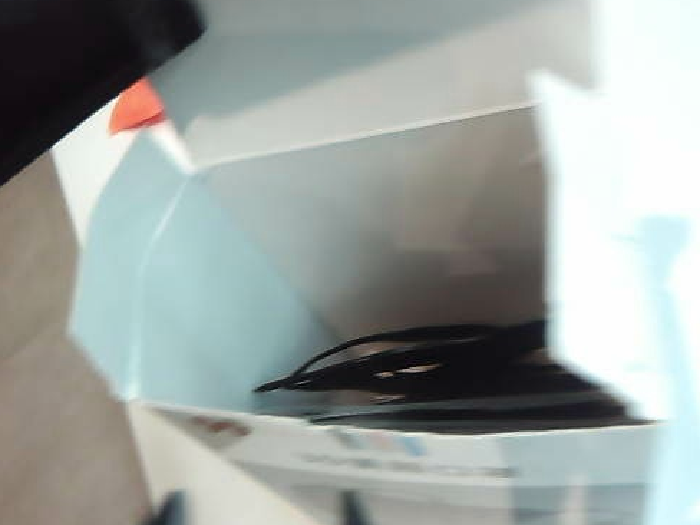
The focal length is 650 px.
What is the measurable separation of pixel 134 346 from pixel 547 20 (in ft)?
0.44

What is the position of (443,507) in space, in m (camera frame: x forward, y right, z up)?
(0.205, 0.029, -0.076)

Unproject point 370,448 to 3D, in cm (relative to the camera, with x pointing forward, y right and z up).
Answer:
(15.5, 0.5, -4.4)

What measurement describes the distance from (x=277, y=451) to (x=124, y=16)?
4.64 inches

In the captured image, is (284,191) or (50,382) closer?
(284,191)

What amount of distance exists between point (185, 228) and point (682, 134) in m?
0.26

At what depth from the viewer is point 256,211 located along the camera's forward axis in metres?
0.23

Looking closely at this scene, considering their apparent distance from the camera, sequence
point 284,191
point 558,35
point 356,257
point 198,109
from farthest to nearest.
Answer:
1. point 356,257
2. point 284,191
3. point 198,109
4. point 558,35

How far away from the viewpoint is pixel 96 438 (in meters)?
1.49

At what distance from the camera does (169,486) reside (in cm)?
35.7

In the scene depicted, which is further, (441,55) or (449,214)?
(449,214)

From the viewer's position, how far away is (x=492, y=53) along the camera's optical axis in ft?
0.51

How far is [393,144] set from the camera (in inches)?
7.52

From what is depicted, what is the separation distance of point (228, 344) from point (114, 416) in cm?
141.1

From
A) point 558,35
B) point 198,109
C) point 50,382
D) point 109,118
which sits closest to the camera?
point 558,35

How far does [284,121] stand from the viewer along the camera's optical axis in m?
0.19

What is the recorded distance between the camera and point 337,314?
0.946 ft

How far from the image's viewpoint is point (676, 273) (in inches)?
11.94

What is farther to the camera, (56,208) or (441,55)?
(56,208)

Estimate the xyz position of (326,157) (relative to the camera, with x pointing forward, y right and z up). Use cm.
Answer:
(19.9, -0.7, 3.2)

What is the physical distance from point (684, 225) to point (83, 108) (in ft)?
0.88

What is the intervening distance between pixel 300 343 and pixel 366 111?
12.5cm

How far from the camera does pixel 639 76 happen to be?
367 mm
